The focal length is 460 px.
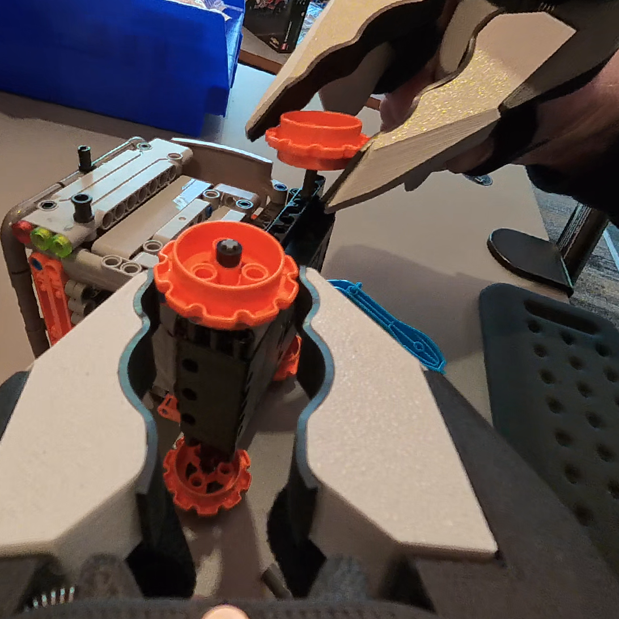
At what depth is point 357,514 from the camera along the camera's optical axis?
6.7 cm

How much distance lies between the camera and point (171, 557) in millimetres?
177

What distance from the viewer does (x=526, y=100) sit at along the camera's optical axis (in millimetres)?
171

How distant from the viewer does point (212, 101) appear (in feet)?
1.22

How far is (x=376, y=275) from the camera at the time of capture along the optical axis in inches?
13.95

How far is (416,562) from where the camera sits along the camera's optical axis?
63 millimetres

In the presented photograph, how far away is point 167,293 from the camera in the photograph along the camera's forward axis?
113 mm

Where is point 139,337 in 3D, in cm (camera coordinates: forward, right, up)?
(9.7, -3.9, -0.6)

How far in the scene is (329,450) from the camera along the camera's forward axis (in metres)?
0.08

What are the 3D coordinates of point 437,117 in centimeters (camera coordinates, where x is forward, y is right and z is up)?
(16.9, 4.1, 6.5)

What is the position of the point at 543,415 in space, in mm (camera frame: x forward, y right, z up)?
(287, 127, -61)

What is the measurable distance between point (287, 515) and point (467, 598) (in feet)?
0.54

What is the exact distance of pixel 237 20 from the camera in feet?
1.58
